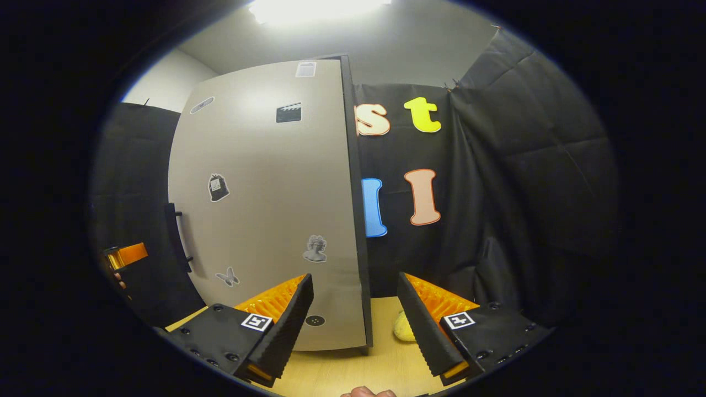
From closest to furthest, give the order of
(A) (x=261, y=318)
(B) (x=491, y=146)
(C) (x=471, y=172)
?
(A) (x=261, y=318), (B) (x=491, y=146), (C) (x=471, y=172)

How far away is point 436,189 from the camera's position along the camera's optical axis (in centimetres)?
85.1

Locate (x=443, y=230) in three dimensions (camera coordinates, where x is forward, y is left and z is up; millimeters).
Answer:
(850, -483, -171)

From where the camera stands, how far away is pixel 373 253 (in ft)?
2.72

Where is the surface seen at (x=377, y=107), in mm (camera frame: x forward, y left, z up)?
(861, -134, 612)

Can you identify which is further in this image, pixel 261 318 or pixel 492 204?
pixel 492 204

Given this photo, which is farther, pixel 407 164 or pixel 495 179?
pixel 407 164

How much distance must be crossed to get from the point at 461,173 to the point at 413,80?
0.81 metres

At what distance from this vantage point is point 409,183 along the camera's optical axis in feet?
2.79

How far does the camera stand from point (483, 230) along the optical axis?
0.74 m

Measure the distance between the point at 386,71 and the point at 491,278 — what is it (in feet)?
5.17

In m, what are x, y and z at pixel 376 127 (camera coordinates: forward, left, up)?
(0.852, -0.122, 0.452)

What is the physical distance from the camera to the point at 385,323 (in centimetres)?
53.5

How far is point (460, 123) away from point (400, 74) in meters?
0.58

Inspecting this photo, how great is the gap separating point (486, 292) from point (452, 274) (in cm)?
25.4

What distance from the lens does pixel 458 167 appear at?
2.751 ft

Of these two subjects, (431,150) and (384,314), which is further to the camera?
(431,150)

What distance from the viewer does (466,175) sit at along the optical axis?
0.81m

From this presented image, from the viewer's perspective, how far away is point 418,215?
84.5 cm

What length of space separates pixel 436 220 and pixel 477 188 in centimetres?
30.3

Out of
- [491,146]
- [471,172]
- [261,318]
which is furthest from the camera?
[471,172]

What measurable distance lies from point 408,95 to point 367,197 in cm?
79.2

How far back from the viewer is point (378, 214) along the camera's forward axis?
0.78 m
